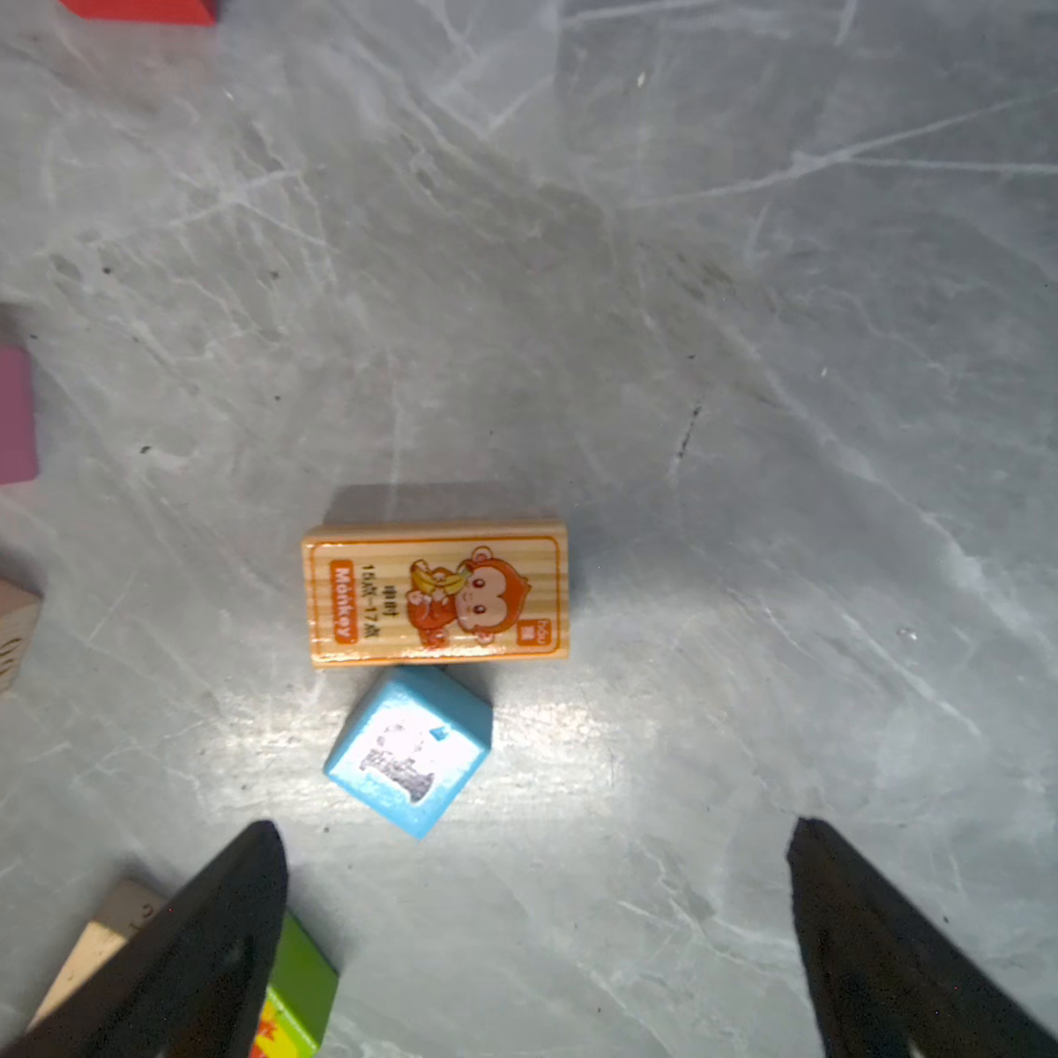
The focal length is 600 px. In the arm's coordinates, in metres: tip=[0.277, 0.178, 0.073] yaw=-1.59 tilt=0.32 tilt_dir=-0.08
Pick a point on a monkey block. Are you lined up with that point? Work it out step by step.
Monkey block: pixel (436, 595)
Spot straight below the gripper: (526, 683)
Offset right in the picture ≈ -0.021 m
Offset up in the picture ≈ 0.027 m
Picture right, in the arm's axes = (cos(yaw), sin(yaw)) = (cos(-1.59), sin(-1.59)) = (-0.019, -1.000)
Picture up, in the arm's axes = (-sin(yaw), cos(yaw)) = (1.000, -0.019)
Move = offset right * picture right + offset up * picture up = -0.021 * (-0.019, -1.000) + 0.027 * (1.000, -0.019) = (0.027, 0.020) m
New position = tip + move = (0.277, 0.178) + (0.027, 0.020) = (0.304, 0.198) m
Distance to move = sqrt(0.027^2 + 0.020^2) = 0.034 m
Lined up (within 0.02 m)? 0.034 >= 0.02, so no
